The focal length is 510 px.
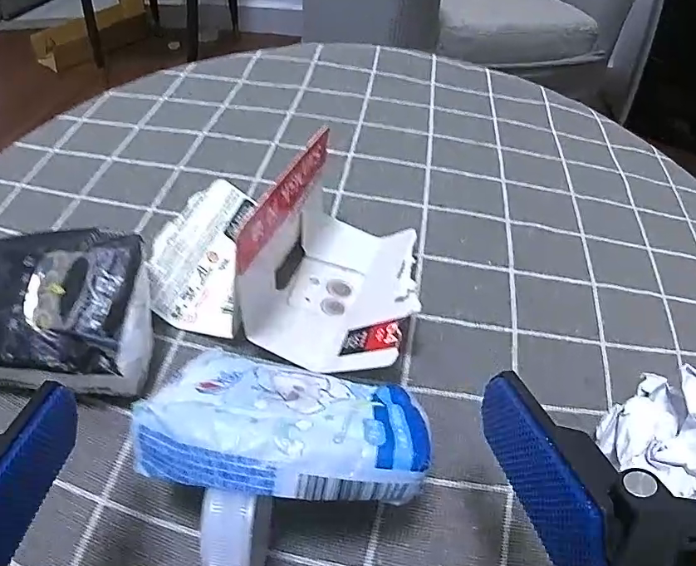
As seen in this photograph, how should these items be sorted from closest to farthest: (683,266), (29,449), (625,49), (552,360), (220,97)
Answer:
(29,449) < (552,360) < (683,266) < (220,97) < (625,49)

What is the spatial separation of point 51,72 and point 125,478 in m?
1.700

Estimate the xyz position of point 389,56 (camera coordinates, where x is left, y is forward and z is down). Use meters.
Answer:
(-0.033, 0.334, -0.158)

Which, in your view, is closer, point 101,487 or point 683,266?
point 101,487

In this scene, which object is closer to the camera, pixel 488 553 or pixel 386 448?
pixel 386 448

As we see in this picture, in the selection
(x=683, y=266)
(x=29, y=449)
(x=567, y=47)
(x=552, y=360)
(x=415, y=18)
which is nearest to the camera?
(x=29, y=449)

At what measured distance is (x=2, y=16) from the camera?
1719 mm

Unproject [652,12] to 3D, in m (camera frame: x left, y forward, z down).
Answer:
(-0.869, 1.072, -0.696)

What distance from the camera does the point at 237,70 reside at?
312 millimetres

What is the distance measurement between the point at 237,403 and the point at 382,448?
3.6cm

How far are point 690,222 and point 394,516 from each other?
237 mm

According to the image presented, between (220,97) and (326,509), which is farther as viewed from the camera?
(220,97)

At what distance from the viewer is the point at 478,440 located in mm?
162

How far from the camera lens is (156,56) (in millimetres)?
1435

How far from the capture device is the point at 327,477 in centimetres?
10.7

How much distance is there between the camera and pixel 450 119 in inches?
11.46

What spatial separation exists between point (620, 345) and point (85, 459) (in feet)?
0.670

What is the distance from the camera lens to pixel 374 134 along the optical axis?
273mm

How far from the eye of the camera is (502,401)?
0.108m

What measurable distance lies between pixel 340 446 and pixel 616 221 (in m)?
0.207

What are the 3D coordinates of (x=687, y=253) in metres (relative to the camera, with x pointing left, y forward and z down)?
(-0.184, 0.231, -0.010)

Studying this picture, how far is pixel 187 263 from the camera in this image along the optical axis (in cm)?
19.1

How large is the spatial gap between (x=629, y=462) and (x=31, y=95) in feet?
5.447
